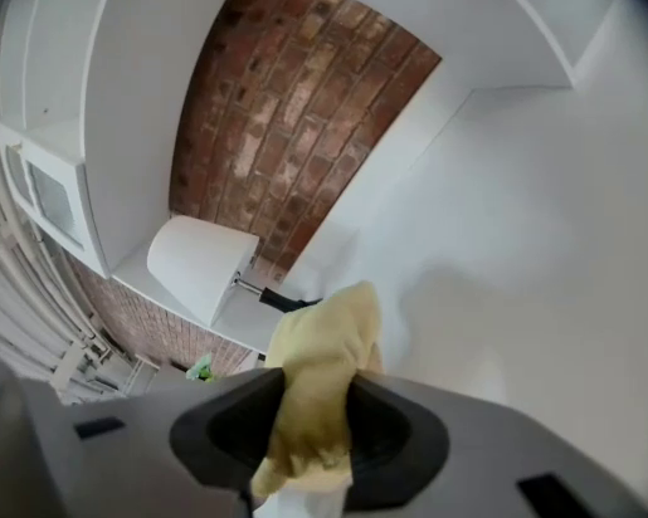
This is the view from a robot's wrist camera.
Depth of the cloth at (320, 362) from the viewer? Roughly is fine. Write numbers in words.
Ten centimetres
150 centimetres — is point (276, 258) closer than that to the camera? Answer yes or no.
Yes
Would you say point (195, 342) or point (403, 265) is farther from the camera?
Point (195, 342)
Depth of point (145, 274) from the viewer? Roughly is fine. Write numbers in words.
Thirty-six centimetres
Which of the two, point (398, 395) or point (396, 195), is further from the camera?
Point (396, 195)
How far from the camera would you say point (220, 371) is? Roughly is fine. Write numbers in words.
One hundred forty-nine centimetres
